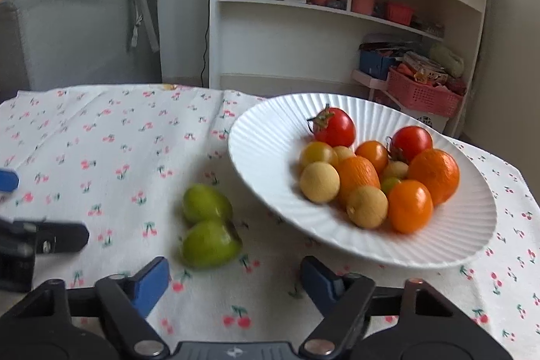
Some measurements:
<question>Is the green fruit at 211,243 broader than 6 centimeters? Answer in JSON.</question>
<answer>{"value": false}</answer>
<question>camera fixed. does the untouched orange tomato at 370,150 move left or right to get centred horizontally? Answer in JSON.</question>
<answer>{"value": "left"}</answer>
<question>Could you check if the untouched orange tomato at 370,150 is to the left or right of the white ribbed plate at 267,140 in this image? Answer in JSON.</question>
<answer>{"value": "right"}</answer>
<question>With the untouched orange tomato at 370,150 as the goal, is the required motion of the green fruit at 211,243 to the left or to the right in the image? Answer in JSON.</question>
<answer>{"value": "right"}</answer>
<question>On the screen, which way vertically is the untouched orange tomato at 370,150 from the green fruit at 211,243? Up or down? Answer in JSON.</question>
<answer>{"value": "up"}</answer>
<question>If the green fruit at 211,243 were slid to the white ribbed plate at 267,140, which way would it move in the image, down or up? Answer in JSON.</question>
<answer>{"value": "up"}</answer>
